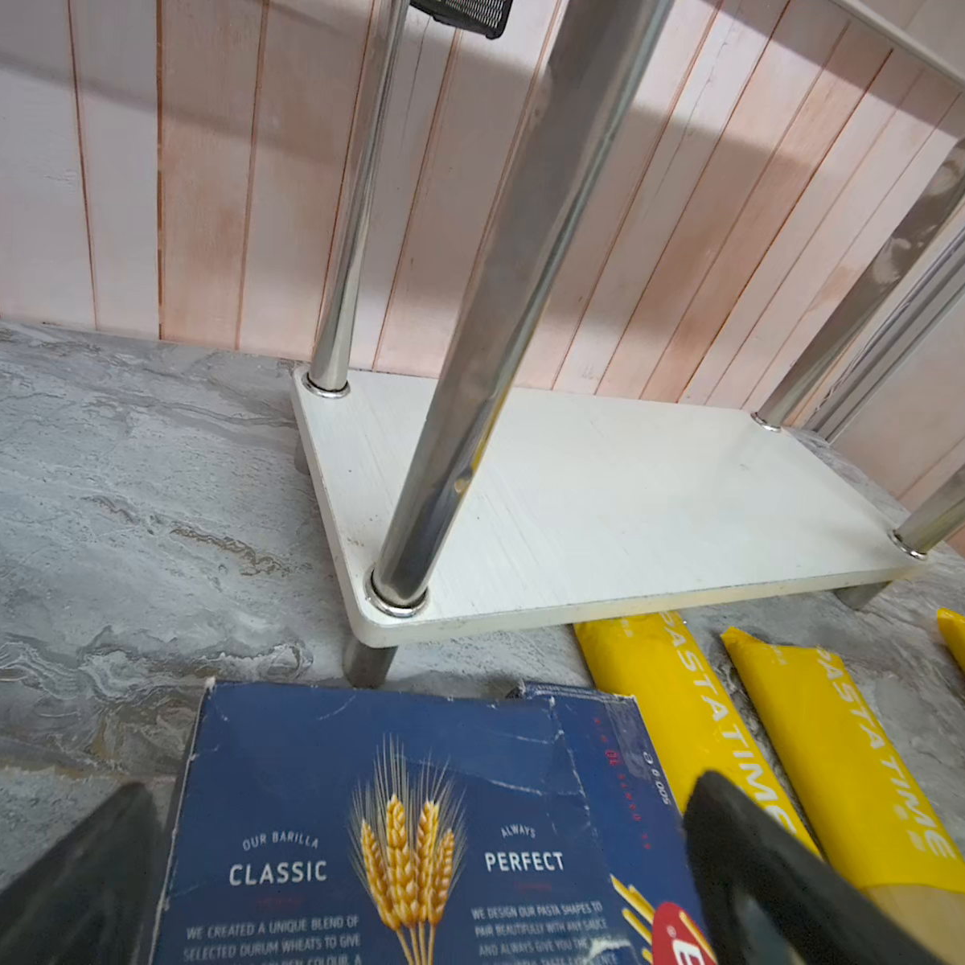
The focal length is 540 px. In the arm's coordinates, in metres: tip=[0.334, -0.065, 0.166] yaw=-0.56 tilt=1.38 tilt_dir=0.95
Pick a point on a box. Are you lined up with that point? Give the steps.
Box: pixel (374, 835)
Going straight down, the gripper lands at: (341, 944)
Gap right in the image: about 0.007 m
Gap up in the image: about 0.026 m
Image right, in the arm's axes = (cos(yaw), sin(yaw)) = (cos(-0.56), sin(-0.56)) = (0.847, -0.531)
Image up, in the arm's axes = (-sin(yaw), cos(yaw)) = (0.531, 0.847)
Move = gap right * image right + gap up * image up = 0.007 * (0.847, -0.531) + 0.026 * (0.531, 0.847) = (0.020, 0.018) m
Goal = tip + move = (0.334, -0.065) + (0.020, 0.018) = (0.354, -0.047) m
Distance to move = sqrt(0.020^2 + 0.018^2) = 0.027 m
Lined up (within 0.02 m)? 0.027 >= 0.02, so no
